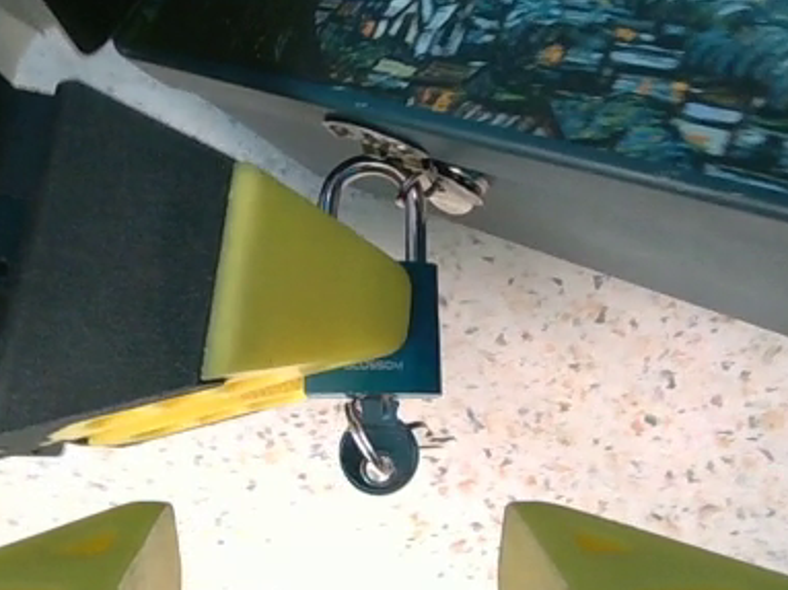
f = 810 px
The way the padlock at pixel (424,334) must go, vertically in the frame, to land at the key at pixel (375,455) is down.
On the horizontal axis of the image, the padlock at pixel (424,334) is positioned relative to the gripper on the right.
